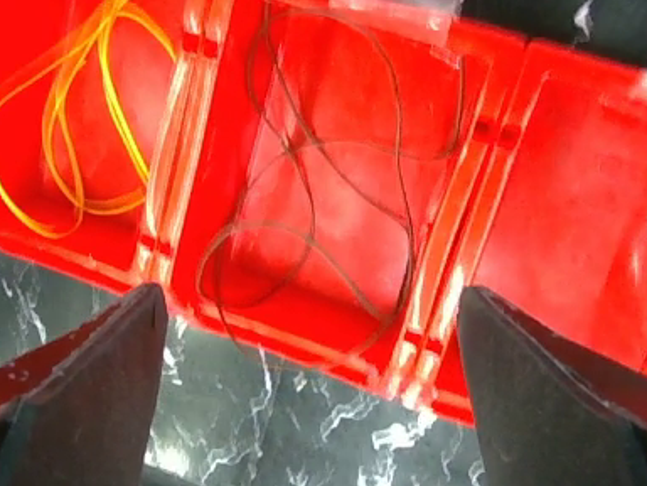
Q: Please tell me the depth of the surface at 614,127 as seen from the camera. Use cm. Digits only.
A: 30.5
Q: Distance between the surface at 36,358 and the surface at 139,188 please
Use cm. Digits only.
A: 27.5
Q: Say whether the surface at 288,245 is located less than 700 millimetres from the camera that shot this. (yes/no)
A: Yes.
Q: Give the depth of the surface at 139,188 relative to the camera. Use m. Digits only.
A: 0.364
